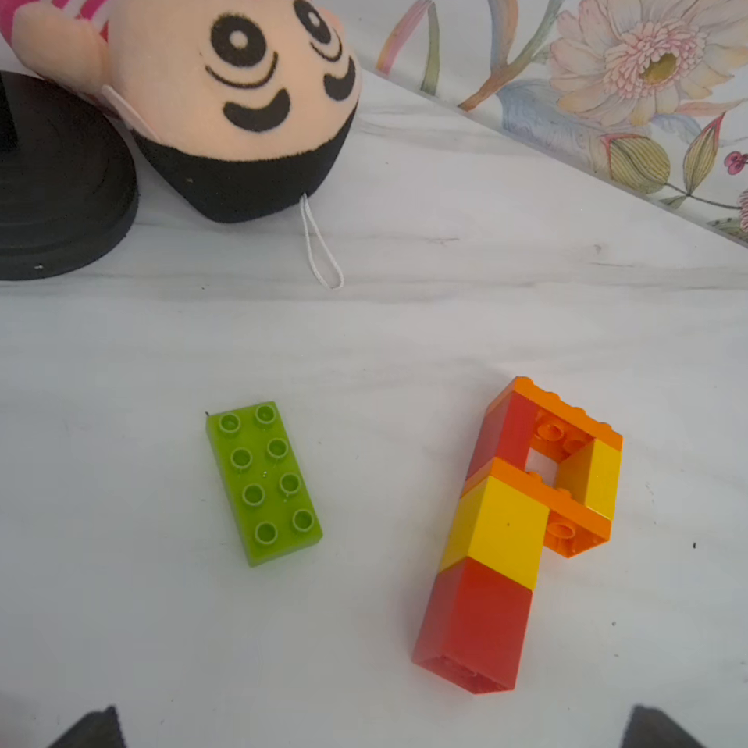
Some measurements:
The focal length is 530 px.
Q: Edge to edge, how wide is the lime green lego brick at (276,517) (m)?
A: 0.031
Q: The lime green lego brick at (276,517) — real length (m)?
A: 0.064
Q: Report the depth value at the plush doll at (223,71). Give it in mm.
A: 213
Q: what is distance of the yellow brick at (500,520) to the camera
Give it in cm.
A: 22.6
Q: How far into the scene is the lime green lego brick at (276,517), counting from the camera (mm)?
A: 218
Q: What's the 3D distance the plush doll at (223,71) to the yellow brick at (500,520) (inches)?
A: 8.2
